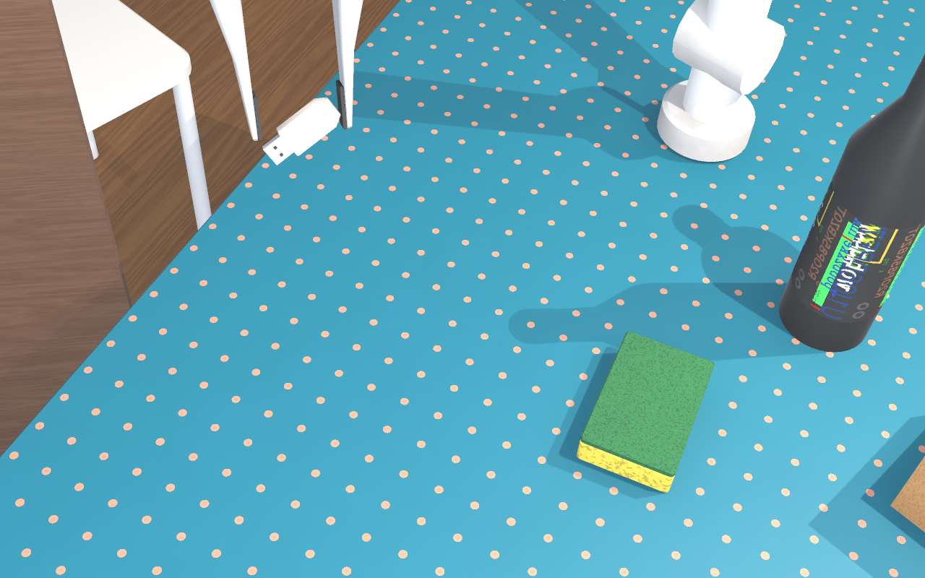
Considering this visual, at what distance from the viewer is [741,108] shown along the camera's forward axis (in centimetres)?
108.2

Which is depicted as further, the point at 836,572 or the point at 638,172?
the point at 638,172

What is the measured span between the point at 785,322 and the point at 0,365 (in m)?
0.832

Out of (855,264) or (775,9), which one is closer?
(855,264)

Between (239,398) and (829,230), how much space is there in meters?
0.472

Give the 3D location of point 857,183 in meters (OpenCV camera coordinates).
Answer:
(0.286, -0.077, 0.816)

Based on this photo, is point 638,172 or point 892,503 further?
point 638,172

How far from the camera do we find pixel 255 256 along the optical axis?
3.190 feet

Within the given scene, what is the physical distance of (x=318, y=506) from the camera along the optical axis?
2.691 feet

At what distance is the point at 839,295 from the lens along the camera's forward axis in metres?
0.889

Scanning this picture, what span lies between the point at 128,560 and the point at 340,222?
353 millimetres

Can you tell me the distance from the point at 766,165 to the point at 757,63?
0.391 feet

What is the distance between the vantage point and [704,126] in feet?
3.483

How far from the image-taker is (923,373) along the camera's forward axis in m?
0.931

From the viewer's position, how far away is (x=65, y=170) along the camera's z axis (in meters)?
1.038

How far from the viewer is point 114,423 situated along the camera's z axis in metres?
0.856

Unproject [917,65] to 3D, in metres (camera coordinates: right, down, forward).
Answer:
(0.483, -0.238, 1.198)
